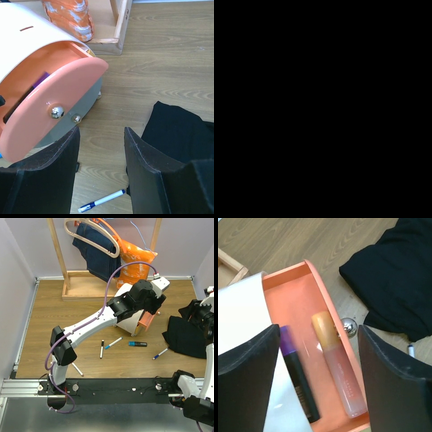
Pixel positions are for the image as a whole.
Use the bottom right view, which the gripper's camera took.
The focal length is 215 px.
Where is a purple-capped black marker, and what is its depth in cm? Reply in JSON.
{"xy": [296, 374], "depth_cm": 22.5}
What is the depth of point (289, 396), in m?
0.172
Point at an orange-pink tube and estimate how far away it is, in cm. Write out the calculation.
Pixel: (338, 364)
Edges: (318, 313), (359, 415)
Span in the image = sqrt((359 - 318)**2 + (415 - 313)**2) = 110 px
Physical span ~ 11.3 cm
Depth = focal length * physical span / span in the image = 215 * 11.3 / 110 = 22.1 cm
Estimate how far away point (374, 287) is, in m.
0.439
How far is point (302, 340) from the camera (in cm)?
25.1
